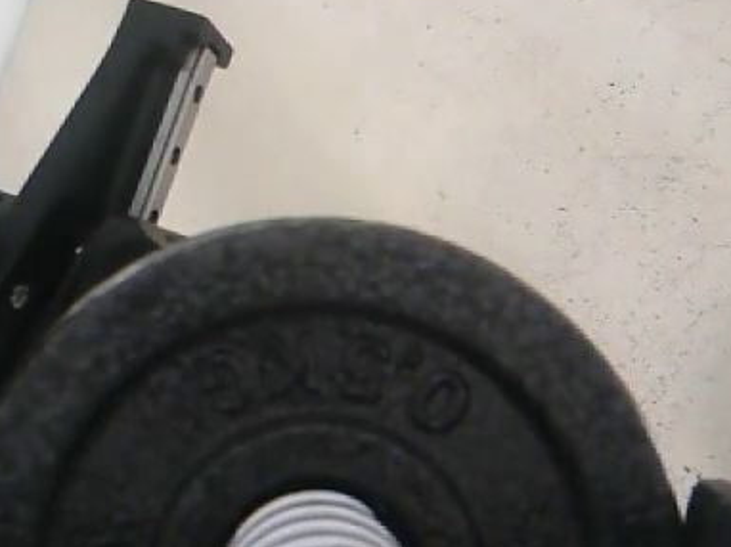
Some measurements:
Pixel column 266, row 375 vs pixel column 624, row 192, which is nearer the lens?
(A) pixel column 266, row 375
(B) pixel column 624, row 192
A
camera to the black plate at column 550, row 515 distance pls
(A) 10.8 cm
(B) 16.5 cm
A
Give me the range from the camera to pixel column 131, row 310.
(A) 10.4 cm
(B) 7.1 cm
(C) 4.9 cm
A
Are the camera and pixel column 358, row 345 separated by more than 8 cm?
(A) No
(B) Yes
B
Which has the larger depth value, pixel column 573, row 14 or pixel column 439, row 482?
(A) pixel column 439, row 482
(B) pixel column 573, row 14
B
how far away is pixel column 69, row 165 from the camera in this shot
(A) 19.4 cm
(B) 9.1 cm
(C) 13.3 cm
A
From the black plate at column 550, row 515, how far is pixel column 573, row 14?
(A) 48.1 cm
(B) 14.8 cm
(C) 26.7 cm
C
